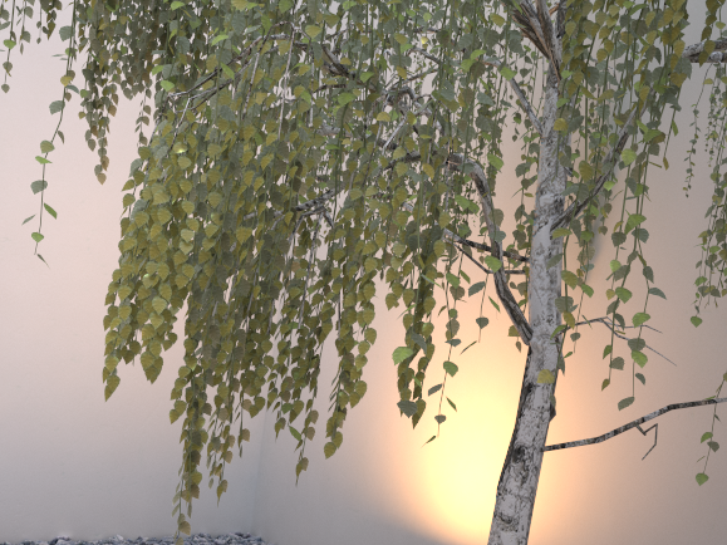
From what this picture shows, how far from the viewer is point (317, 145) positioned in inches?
79.1

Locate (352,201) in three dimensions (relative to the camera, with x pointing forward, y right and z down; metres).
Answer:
(1.67, -0.02, -0.11)

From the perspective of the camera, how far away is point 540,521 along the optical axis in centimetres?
316

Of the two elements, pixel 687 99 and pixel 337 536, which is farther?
pixel 337 536

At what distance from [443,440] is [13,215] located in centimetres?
182

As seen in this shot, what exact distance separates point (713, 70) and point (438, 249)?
5.33ft

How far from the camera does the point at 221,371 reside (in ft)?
5.59

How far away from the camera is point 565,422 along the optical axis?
313 centimetres

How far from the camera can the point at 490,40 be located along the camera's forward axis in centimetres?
159

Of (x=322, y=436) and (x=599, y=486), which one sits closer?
(x=599, y=486)

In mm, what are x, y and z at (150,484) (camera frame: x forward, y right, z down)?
(4505, -869, 882)

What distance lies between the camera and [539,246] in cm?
248

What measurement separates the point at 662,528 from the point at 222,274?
1.70 metres

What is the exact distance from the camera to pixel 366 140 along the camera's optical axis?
5.97 ft

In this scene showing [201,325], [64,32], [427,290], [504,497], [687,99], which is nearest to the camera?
[427,290]

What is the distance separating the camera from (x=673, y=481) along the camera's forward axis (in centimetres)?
273

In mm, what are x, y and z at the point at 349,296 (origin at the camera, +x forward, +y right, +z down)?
(1581, -22, 38)

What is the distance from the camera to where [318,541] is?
4.25 meters

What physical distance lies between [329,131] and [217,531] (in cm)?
289

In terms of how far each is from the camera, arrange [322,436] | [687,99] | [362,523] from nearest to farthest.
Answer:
[687,99] → [362,523] → [322,436]

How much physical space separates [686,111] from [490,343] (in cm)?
101

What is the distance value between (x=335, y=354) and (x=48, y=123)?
4.44 feet

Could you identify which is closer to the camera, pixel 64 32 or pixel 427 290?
pixel 427 290
